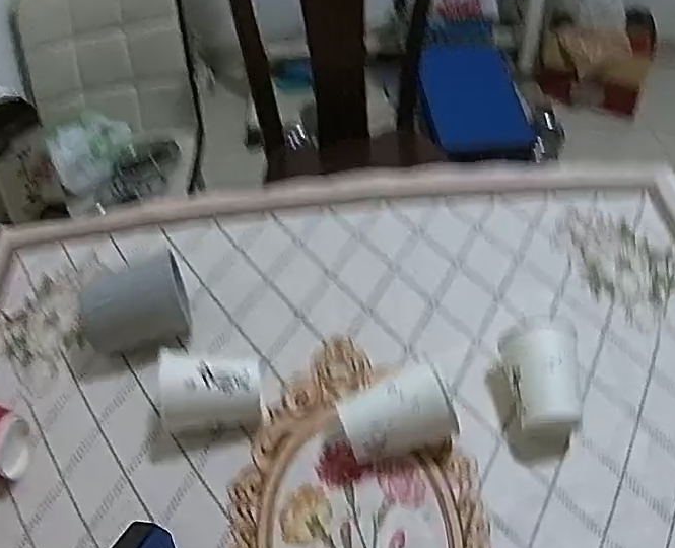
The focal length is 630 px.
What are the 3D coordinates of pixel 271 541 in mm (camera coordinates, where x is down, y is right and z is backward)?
(219, -60, -486)

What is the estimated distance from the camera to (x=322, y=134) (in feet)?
4.554

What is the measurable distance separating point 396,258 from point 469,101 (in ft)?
4.084

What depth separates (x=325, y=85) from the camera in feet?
4.326

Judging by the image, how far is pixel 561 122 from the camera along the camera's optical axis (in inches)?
83.77

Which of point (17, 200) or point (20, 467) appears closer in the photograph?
point (20, 467)

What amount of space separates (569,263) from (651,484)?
274 mm

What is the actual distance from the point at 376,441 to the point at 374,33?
1.918m

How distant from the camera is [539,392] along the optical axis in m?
0.503

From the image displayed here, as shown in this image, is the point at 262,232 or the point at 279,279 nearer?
the point at 279,279

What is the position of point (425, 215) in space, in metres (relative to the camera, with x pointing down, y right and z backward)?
(-0.069, 0.103, -0.735)

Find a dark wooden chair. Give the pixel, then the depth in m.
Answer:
(332,36), 1.255 m

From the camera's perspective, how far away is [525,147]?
5.762 ft

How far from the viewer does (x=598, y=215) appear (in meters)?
0.722

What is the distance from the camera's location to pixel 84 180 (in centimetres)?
127.0

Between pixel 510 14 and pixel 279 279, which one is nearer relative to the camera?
pixel 279 279

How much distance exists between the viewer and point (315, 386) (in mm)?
586

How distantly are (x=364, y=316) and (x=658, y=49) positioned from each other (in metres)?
2.632
